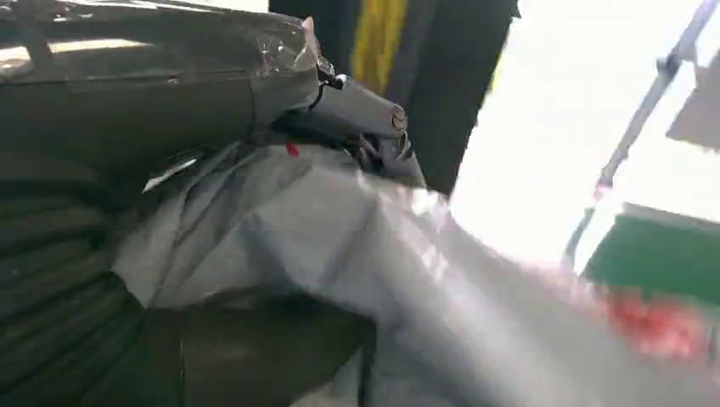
Looking through the camera, the spot at (449, 62) is about 23 cm away.
The estimated depth of the spot at (416, 43) from the camera is 22 cm.
Straight-line distance, the spot at (412, 36) to the spot at (427, 68): 2 cm.
In camera coordinates, the spot at (451, 78) has a depth of 23 cm.
Looking through the camera, the spot at (390, 55) is about 23 cm away.
The spot at (427, 68) lies at roughly 23 cm from the camera.
